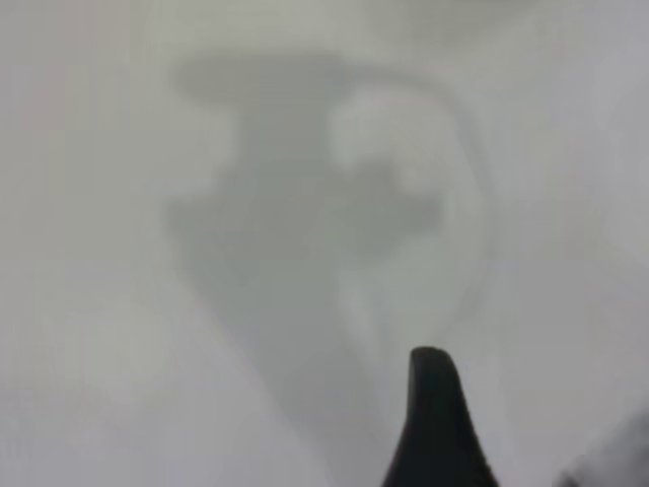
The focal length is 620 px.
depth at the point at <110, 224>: 392 mm
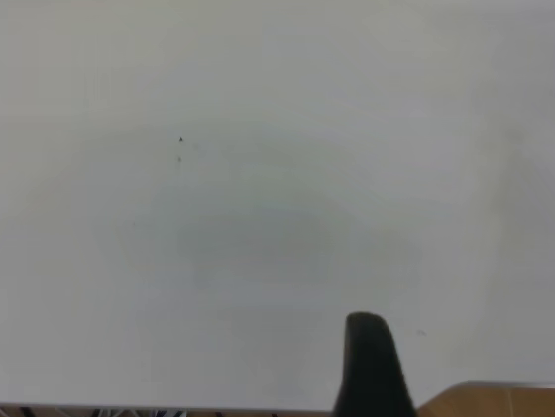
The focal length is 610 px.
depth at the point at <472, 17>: 625 mm
